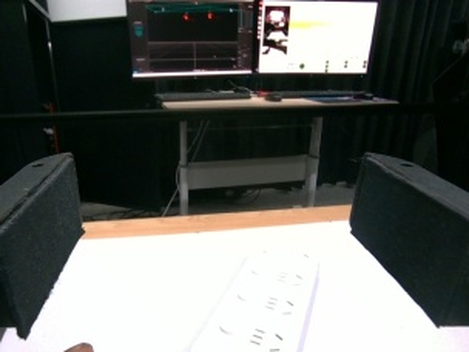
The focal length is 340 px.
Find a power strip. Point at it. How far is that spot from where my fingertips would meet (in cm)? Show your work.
Where the fingertips would meet: pixel (221, 191), depth ≈ 11.2 cm
Power strip: pixel (252, 337), depth ≈ 25.3 cm
Ahead = object depth − fingertip depth = 25.3 − 11.2 = 14.1 cm
Right of the fingertips ≈ 3.6 cm
Down from the fingertips ≈ 11.3 cm
Total distance = √(ahead² + right² + down²) = √(14.1² + 3.6² + 11.3²) = 18.4 cm
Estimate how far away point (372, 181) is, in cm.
9.8
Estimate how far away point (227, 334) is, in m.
0.26
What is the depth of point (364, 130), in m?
2.55
